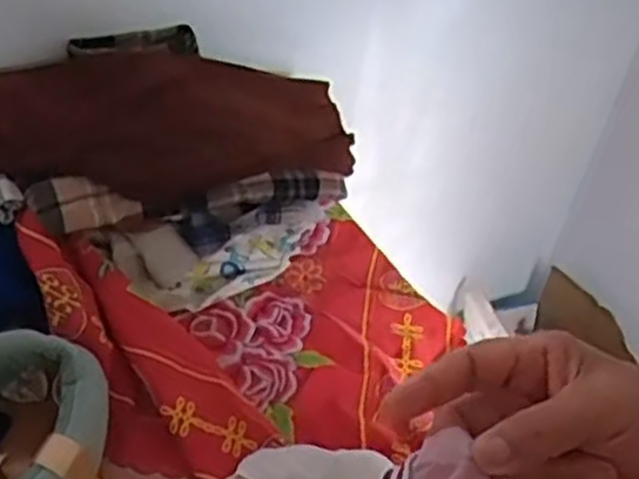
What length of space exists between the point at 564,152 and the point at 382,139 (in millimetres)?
296

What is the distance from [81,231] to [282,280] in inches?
9.04

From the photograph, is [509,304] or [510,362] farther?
[509,304]

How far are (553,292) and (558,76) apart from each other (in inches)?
20.90

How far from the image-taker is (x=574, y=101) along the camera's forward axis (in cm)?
127.1

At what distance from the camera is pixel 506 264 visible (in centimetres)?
161.2

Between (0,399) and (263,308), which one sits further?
(263,308)

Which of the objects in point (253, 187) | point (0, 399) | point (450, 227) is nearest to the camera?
point (0, 399)

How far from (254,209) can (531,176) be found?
727 millimetres

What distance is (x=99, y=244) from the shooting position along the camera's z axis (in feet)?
2.538

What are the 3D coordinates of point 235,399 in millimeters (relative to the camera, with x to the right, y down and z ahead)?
(-72, 138, 718)

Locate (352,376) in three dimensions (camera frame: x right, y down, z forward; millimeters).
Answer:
(31, 127, 781)

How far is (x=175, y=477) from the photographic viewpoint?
2.237ft

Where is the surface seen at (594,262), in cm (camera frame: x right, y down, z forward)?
(52.6, 4.4, 163.0)

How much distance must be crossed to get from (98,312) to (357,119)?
778 mm

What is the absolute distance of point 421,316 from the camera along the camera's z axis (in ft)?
2.809

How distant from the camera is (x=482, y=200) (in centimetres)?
150.0

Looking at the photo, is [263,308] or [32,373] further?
[263,308]

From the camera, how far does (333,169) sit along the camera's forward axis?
895mm

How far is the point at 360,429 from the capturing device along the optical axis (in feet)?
2.391

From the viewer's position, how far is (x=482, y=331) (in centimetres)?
150.4

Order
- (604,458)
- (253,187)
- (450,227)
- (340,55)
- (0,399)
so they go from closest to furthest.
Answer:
1. (604,458)
2. (0,399)
3. (253,187)
4. (340,55)
5. (450,227)

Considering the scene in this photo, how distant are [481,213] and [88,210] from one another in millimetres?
945
